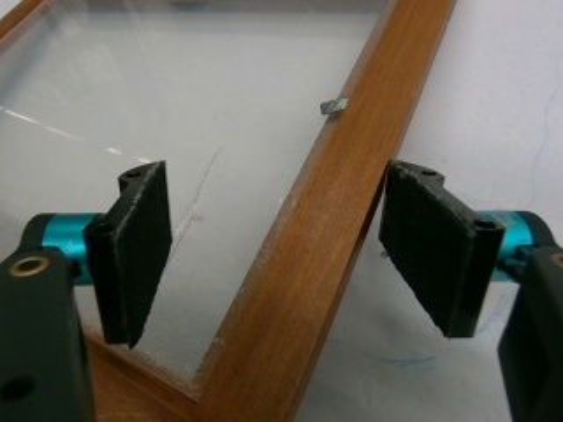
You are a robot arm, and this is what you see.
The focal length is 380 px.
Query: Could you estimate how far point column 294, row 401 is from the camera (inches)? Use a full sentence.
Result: Point column 294, row 401 sits 2.8 inches from the camera.
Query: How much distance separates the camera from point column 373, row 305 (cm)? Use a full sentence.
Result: Point column 373, row 305 appears at a camera distance of 12.0 centimeters.
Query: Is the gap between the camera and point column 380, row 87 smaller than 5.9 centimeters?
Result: No
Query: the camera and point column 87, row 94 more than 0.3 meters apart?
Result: No
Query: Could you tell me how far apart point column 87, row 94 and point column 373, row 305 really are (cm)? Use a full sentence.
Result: Measured in 3D, the distance from point column 87, row 94 to point column 373, row 305 is 18.6 centimeters.
